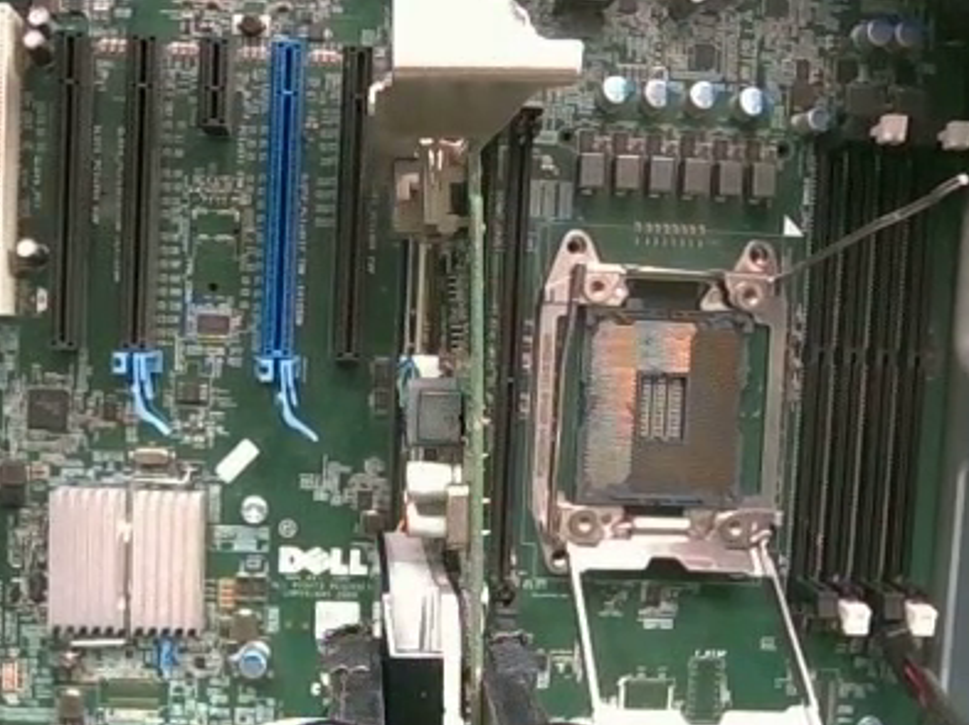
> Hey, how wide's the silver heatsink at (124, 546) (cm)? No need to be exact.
The silver heatsink at (124, 546): about 4 centimetres.
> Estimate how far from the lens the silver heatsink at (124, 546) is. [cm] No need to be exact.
Roughly 28 centimetres from the viewpoint.
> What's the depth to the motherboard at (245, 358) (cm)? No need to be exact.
I'd say 29 centimetres.
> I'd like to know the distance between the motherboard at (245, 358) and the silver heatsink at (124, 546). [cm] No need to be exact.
That's roughly 6 centimetres.
